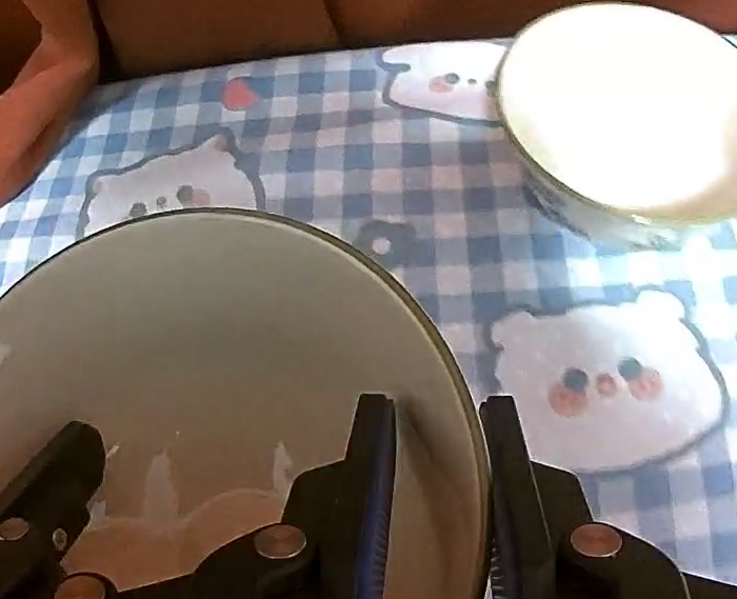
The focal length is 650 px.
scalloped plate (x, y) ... no scalloped plate in this image
